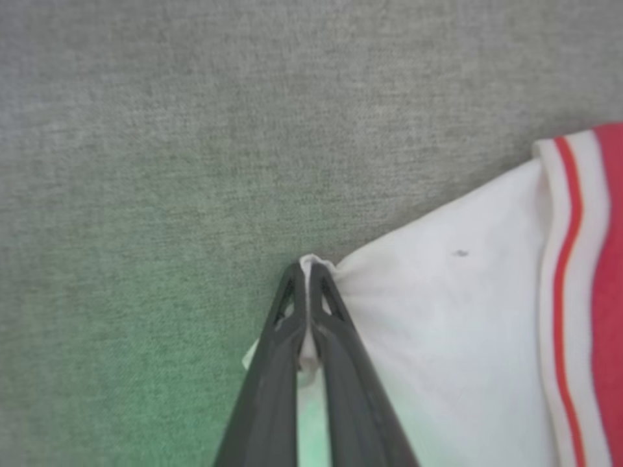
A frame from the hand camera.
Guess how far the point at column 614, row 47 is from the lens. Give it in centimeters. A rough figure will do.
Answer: 13 centimeters
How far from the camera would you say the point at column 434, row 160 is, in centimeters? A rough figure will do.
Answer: 12 centimeters
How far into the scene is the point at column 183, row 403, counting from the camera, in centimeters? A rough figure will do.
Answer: 11 centimeters
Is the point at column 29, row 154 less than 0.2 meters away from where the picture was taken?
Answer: yes
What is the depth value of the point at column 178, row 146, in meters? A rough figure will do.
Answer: 0.11 meters
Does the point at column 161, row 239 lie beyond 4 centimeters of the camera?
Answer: yes
